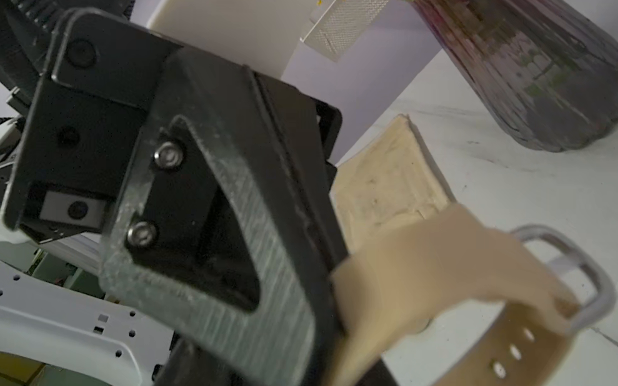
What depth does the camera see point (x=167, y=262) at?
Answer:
4.4 in.
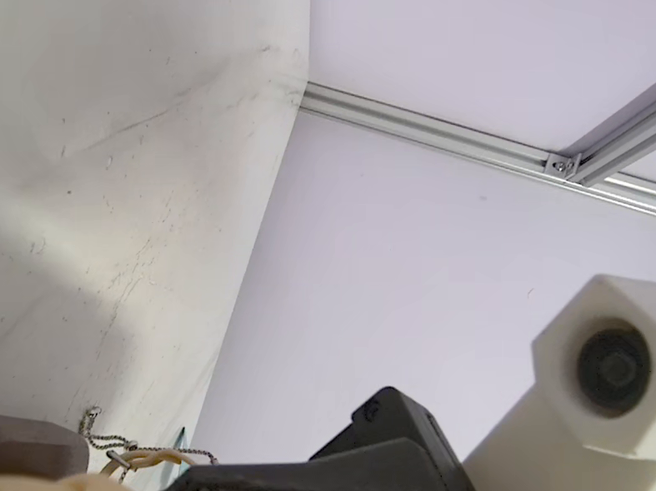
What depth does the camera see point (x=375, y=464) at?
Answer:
6.2 in.
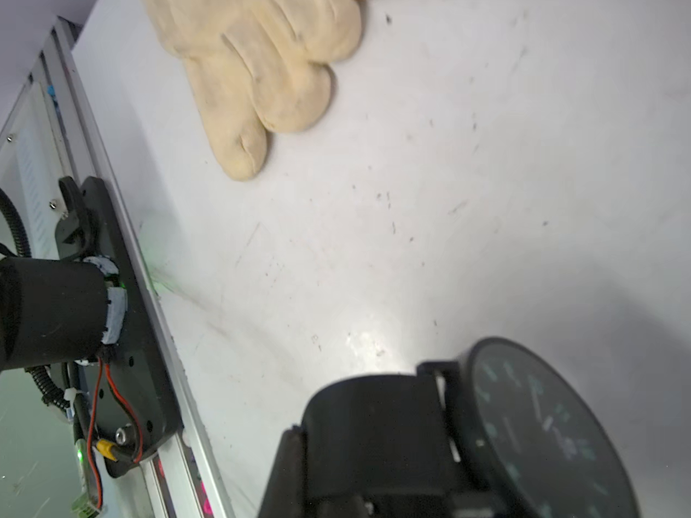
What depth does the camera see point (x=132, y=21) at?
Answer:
10.8 in.
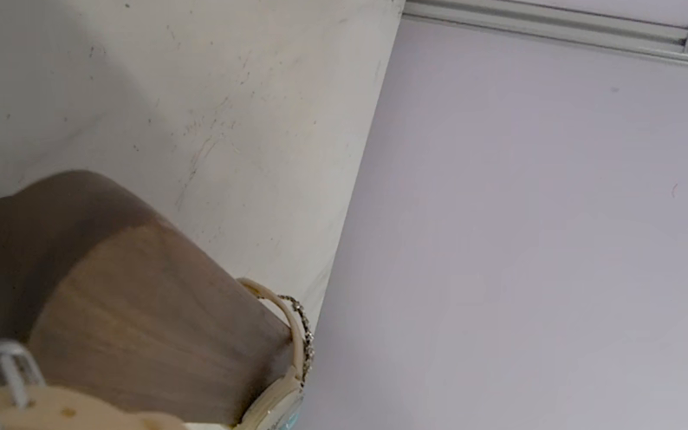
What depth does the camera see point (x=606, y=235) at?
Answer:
31.6 in.
